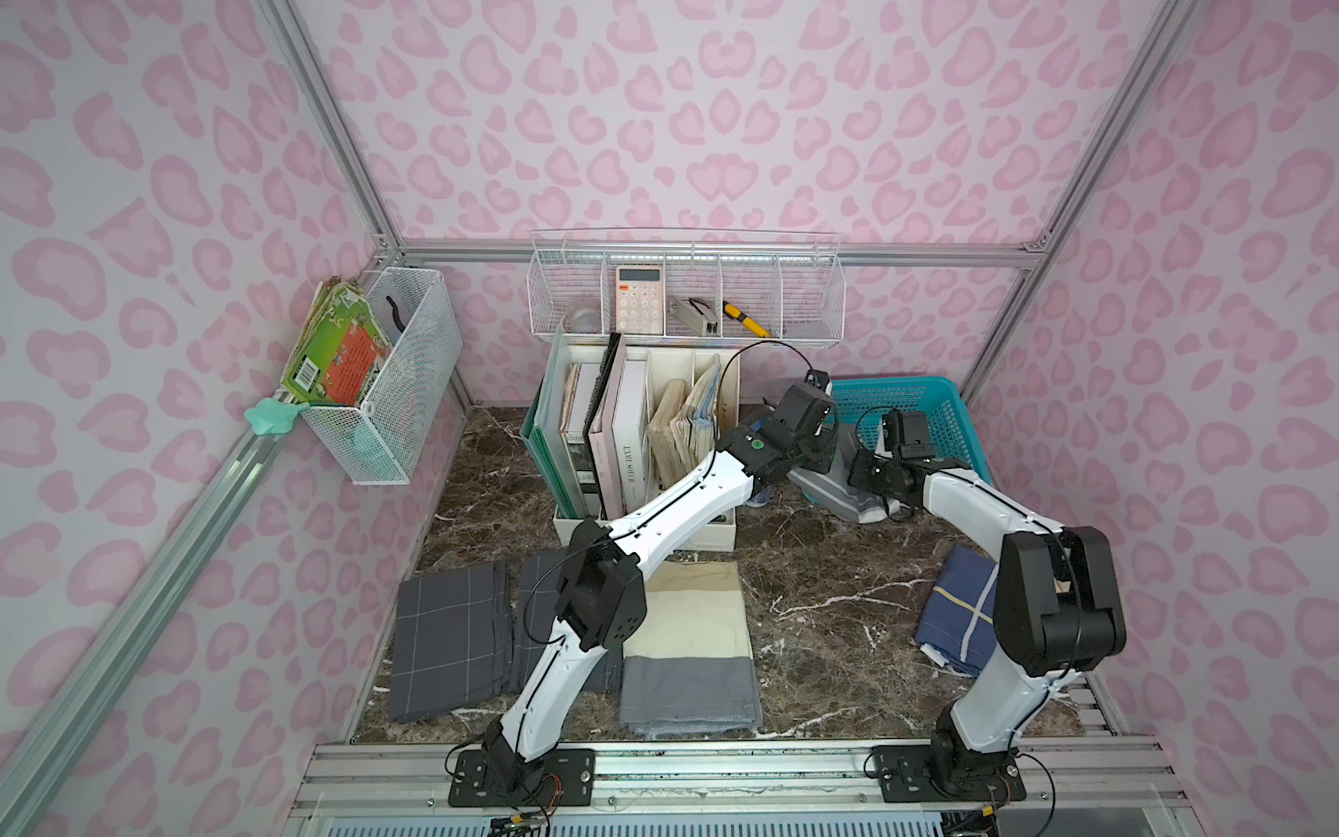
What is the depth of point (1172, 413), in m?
0.751
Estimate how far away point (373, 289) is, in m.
0.865
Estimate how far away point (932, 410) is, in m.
1.109
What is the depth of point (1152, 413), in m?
0.786
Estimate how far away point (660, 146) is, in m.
0.857
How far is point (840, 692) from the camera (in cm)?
82.4
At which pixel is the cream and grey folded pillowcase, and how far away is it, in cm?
(694, 674), 83.0 cm
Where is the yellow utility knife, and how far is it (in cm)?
(750, 323), 99.6 cm
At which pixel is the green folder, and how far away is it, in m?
(541, 435), 0.772 m
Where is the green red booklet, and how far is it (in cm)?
(342, 347), 74.8 cm
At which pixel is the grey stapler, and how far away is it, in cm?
(692, 310), 100.9 cm
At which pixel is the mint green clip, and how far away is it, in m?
(268, 420), 0.632 m
